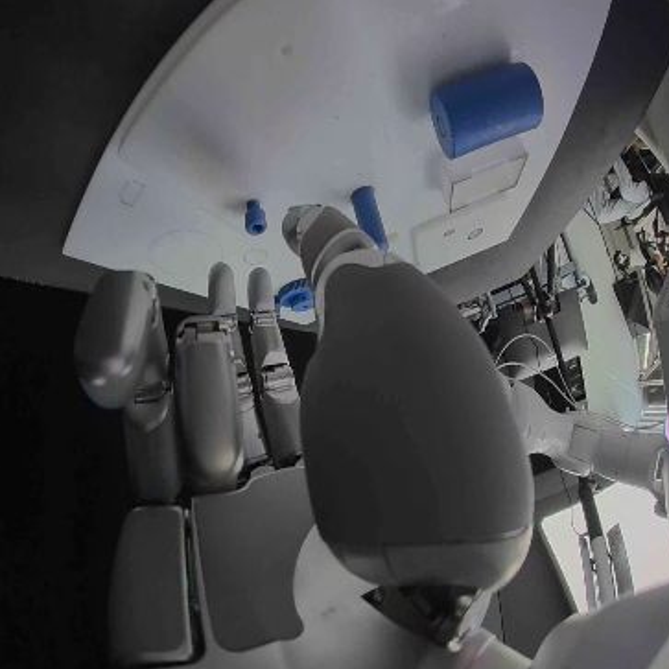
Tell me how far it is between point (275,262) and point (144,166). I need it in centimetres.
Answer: around 13.9 cm
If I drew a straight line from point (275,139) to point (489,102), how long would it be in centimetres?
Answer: around 10.8 cm
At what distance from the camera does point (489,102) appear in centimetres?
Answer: around 8.9 cm
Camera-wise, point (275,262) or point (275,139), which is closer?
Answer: point (275,139)
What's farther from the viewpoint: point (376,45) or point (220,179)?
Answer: point (220,179)
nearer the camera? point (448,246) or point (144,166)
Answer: point (144,166)
